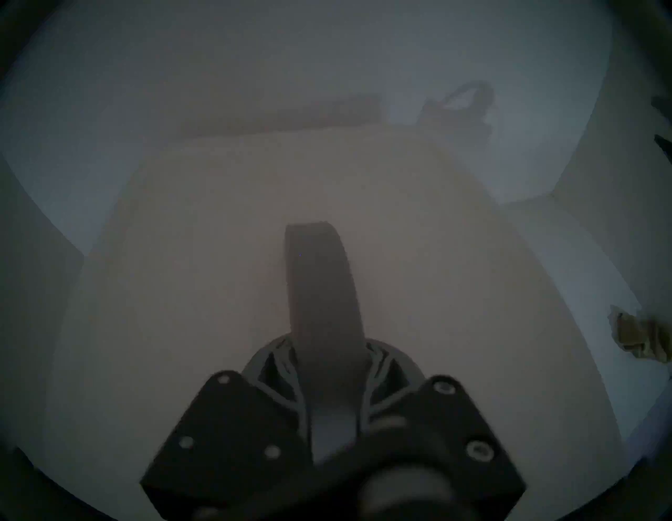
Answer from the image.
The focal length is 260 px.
### Work out how far the surface at 456,80 is from the camera's viewpoint. (in m)
0.300 metres from the camera.

### From the camera's point of view, is the surface at 519,125 more than 0.3 metres away? Yes or no?
Yes.

### Depth to the surface at 532,83, please. (in m)
Estimated at 0.318 metres.

### From the camera, how far is the surface at 322,354? (in m)
The camera is 0.100 metres from the surface at 322,354.

### From where the camera is, is the surface at 242,54 the more distant one compared to the surface at 254,126? Yes or no?
No.

### The surface at 560,112 is how far from the camera? (in m)
It's roughly 0.371 metres from the lens.

### dist the surface at 456,80 to the surface at 519,125? (in m)
Around 0.173 metres.

